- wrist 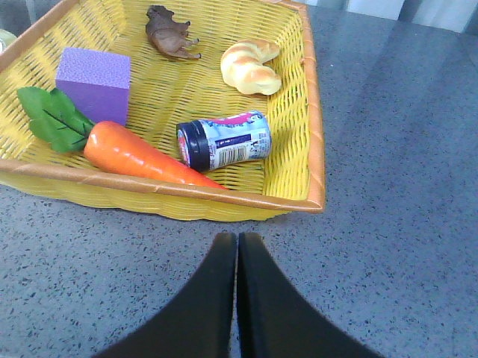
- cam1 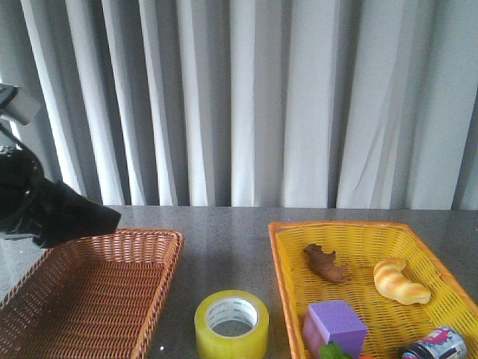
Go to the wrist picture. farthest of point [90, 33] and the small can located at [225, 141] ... point [90, 33]
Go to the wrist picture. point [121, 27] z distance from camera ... 0.511 meters
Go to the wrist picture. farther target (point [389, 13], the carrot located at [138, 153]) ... point [389, 13]
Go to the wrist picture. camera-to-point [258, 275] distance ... 0.086 meters
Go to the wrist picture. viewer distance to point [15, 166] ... 0.235 meters
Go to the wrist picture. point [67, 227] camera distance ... 0.304 meters
